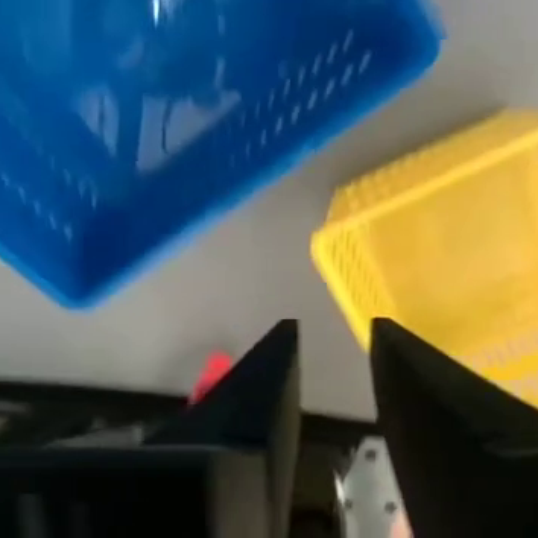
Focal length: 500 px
### Using the yellow basket at (x=473, y=242) as the anchor, which vertical direction in the image is the top blue basket at (x=84, y=114)? Answer up or down.
up

### The yellow basket at (x=473, y=242) is the target. Which way does the top blue basket at (x=84, y=114) have to move in the image to reach it, right or left?
right

### Is 20 cm of forward travel enough to carry the fingertips beyond the point where they line up with the yellow basket at (x=473, y=242)? Answer yes or no.
yes

